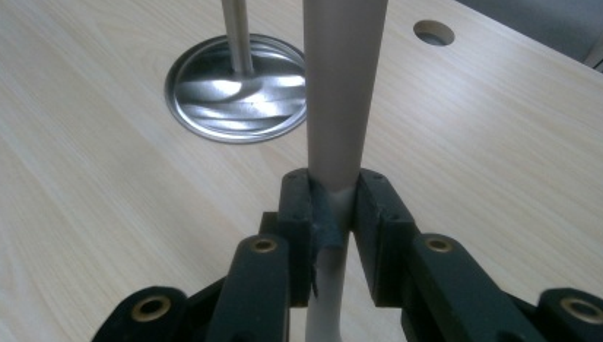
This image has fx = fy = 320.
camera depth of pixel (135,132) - 274 millimetres.
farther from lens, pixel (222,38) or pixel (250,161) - Pixel (222,38).
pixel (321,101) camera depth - 75 millimetres.
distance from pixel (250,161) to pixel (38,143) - 176 millimetres.
